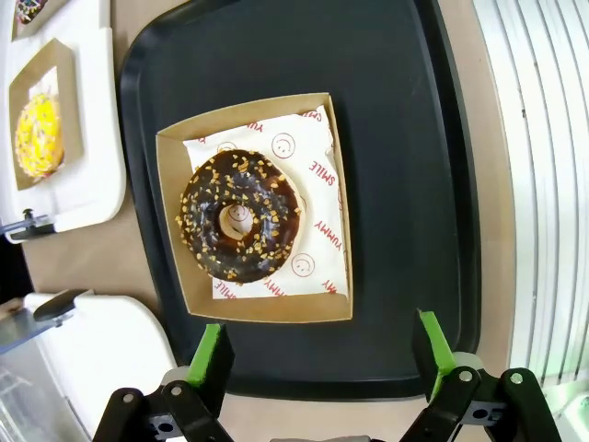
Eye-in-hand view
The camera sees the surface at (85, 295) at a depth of 31.9 centimeters.
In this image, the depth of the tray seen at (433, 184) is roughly 21.6 centimeters.
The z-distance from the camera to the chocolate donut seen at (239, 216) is 24.2 centimeters.
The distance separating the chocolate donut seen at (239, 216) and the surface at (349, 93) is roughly 11.8 centimeters.
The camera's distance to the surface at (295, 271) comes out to 25.0 centimeters.
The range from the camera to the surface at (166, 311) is 28.7 centimeters.
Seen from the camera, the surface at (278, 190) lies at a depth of 21.9 centimeters.
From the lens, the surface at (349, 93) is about 21.9 centimeters away.
